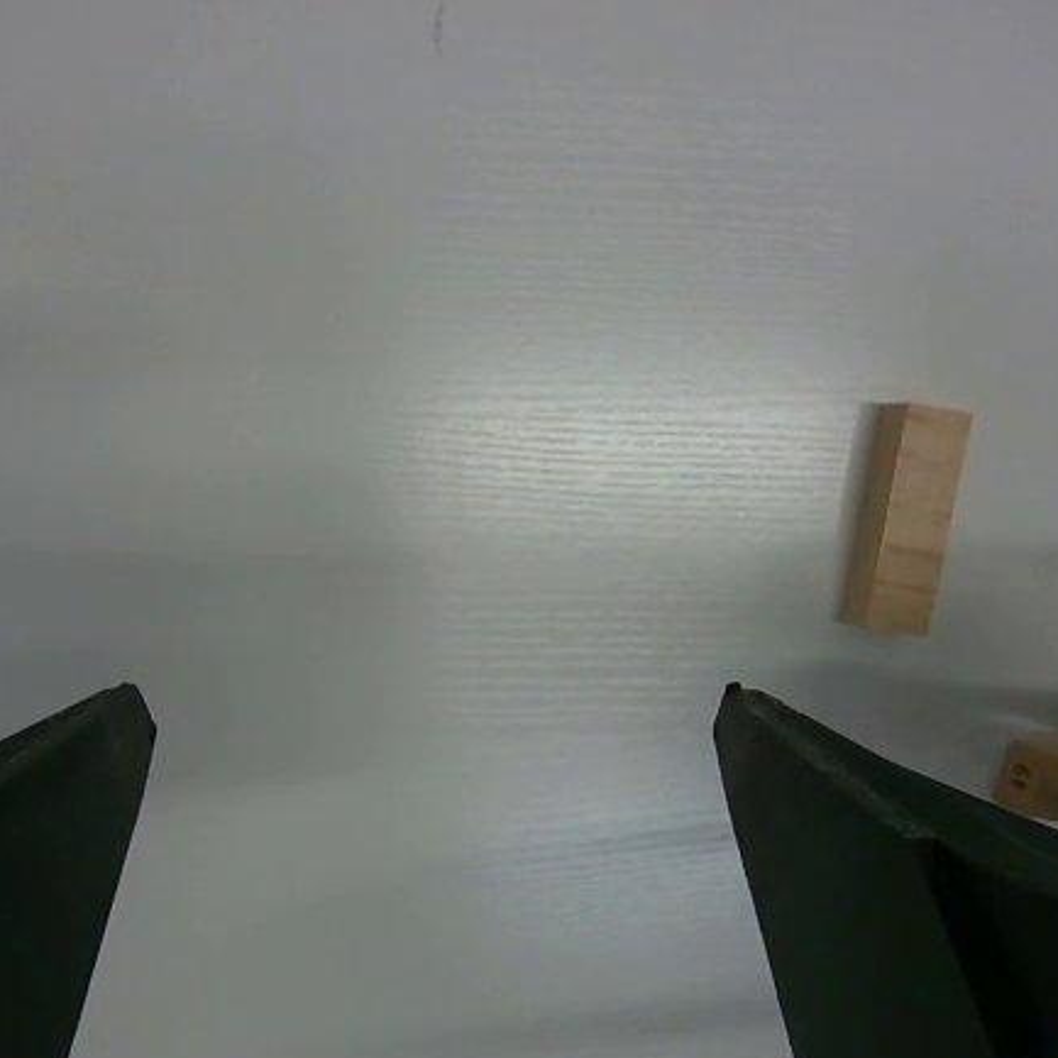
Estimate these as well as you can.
If this photo were printed on thin paper, held up to a light and viewed from the back, on which side would the wood blocks be: right or left?
=> left
Was the camera aimed too far left to have the wood blocks centred?
=> yes
